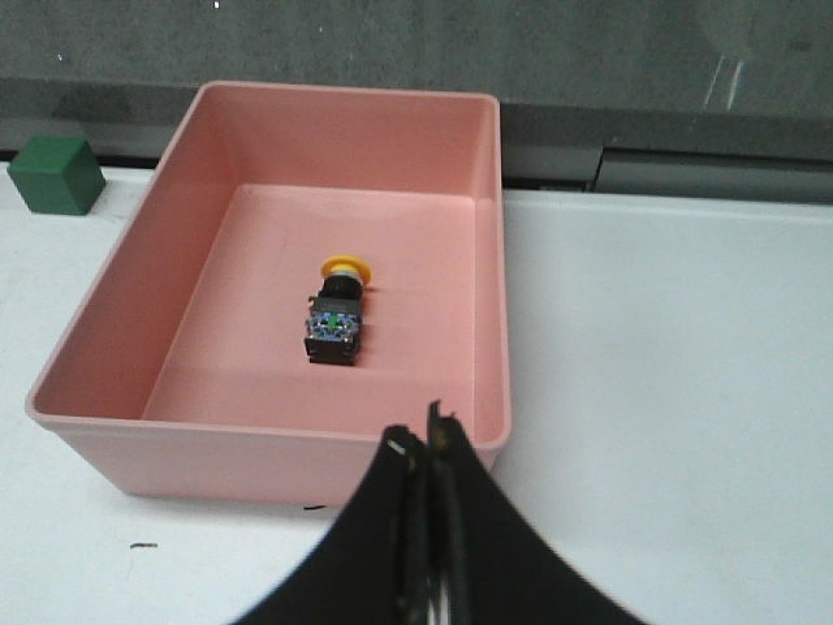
Operator: Please say distance from gripper finger tip until the pink bin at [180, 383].
A) 0.095 metres B) 0.359 metres C) 0.184 metres D) 0.700 metres
Robot: B)
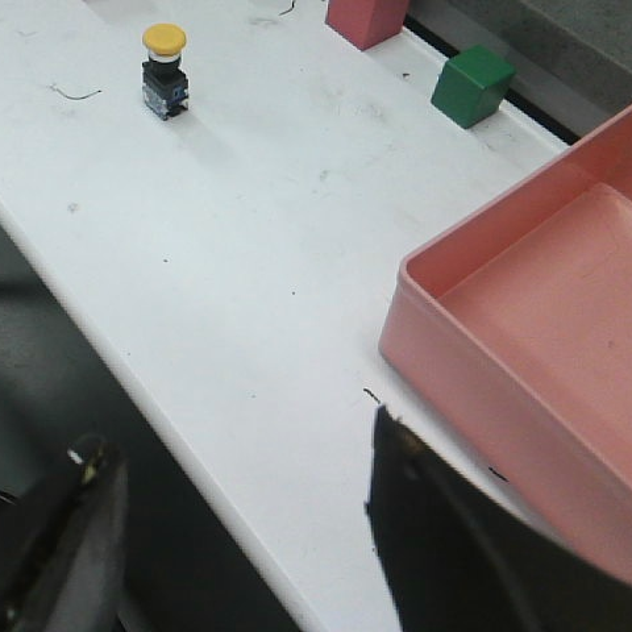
Operator: Please say distance from gripper finger tip until the pink bin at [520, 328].
A) 0.882 metres B) 0.110 metres C) 0.441 metres D) 0.221 metres
Robot: C)
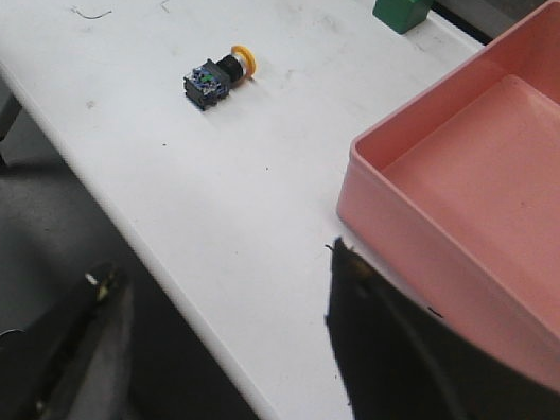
Operator: Please say distance from gripper finger tip until the pink bin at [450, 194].
A) 0.741 metres B) 0.443 metres
Robot: B)
